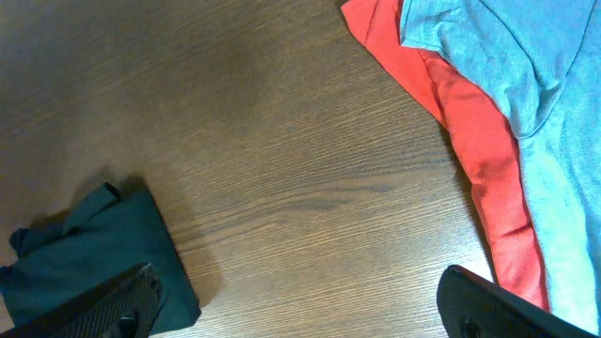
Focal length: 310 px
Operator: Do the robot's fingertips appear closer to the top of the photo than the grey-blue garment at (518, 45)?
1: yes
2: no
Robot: 2
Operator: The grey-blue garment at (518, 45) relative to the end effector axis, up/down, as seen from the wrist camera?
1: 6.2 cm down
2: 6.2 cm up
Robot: 2
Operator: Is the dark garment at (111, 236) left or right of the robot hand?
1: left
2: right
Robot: 1
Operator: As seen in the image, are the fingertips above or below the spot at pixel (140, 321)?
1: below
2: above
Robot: 2
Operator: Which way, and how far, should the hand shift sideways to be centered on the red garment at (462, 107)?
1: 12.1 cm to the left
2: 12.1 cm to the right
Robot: 2
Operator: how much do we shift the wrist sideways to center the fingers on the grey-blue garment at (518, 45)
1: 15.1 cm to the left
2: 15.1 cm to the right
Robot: 2
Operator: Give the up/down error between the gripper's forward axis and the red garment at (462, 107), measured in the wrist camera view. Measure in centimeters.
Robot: 1.9 cm up
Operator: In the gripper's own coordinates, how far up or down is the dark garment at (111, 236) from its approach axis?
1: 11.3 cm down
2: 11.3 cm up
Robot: 1
